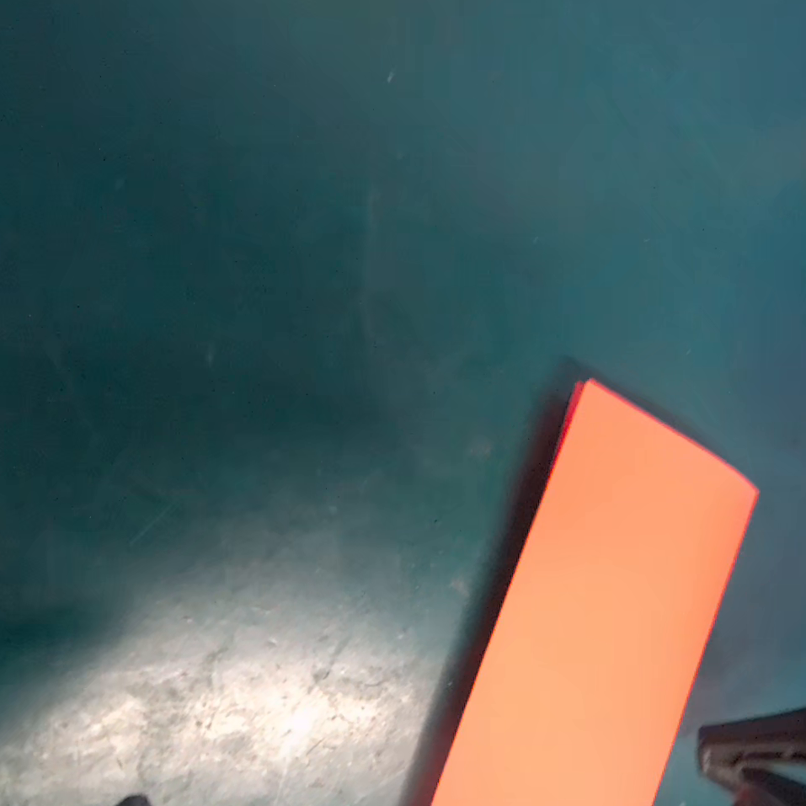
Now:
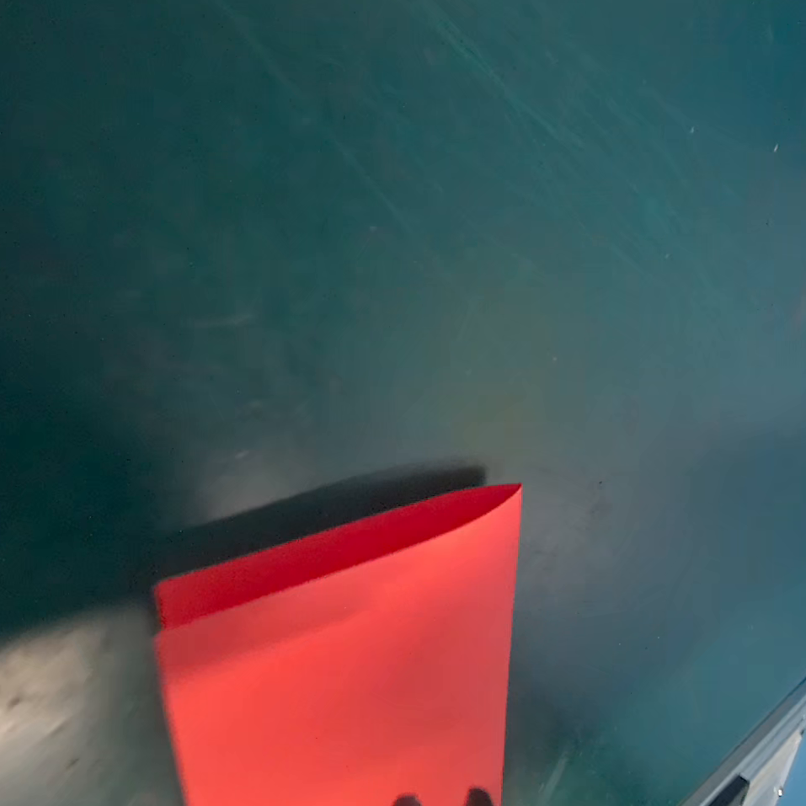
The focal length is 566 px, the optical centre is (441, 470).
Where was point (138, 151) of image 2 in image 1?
[556, 150]
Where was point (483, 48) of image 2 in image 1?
[720, 137]
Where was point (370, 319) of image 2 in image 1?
[639, 280]
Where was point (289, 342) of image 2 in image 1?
[597, 277]
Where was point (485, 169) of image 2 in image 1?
[713, 207]
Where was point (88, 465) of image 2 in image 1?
[495, 310]
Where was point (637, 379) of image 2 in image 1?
[802, 398]
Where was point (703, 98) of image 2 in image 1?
out of view
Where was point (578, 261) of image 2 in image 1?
[764, 286]
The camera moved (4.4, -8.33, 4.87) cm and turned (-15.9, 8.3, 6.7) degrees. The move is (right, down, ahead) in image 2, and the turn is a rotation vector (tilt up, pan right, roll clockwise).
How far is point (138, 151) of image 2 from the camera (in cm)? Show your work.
Same point in image 1: (556, 150)
Lens distortion: small, but non-square pixels can throw off triangulation
Estimated depth ≈ 8.4 cm
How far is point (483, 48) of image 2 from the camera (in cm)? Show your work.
Same point in image 1: (720, 137)
Lens distortion: small, but non-square pixels can throw off triangulation
Estimated depth ≈ 11.6 cm
